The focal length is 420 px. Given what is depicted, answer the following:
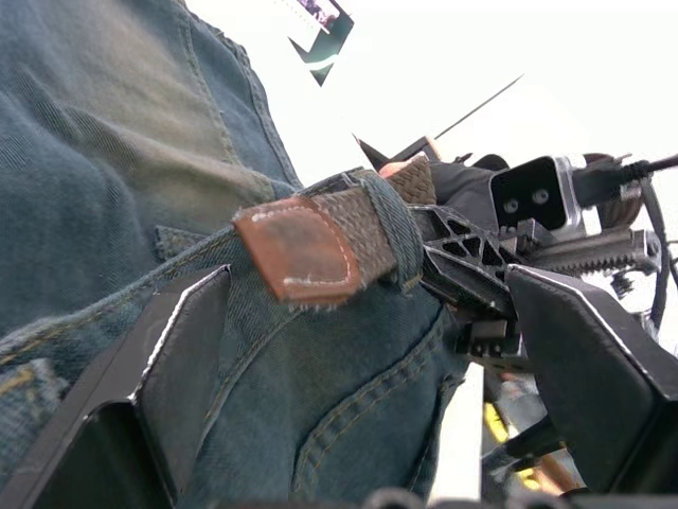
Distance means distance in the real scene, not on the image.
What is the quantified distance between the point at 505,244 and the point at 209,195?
0.147 meters

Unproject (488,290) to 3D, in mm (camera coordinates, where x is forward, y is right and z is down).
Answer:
(165, 60, 15)

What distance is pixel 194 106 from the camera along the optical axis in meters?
0.261

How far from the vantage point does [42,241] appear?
0.125 meters

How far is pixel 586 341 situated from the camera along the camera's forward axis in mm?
73

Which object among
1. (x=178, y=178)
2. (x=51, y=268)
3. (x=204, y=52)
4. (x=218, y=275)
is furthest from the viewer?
(x=204, y=52)

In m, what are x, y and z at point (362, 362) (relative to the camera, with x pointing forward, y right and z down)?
(0.195, 0.012, 0.051)

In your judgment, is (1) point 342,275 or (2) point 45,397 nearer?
(2) point 45,397

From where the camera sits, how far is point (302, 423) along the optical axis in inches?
6.59

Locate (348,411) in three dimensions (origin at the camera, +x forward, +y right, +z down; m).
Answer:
(0.183, 0.004, 0.070)

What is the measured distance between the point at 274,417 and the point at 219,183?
128 millimetres

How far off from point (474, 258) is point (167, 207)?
0.432ft

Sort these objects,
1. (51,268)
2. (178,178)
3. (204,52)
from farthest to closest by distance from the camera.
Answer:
1. (204,52)
2. (178,178)
3. (51,268)

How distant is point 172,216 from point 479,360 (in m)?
0.152

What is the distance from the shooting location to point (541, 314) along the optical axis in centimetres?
8.9

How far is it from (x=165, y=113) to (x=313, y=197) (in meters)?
0.150

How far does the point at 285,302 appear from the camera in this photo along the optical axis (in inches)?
4.13

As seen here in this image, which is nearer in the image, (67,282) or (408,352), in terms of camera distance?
(67,282)

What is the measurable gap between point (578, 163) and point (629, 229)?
58 mm

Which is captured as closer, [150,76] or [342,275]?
[342,275]

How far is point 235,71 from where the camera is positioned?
33.7 centimetres

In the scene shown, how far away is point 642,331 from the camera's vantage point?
0.069m

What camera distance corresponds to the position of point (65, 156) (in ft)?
0.472
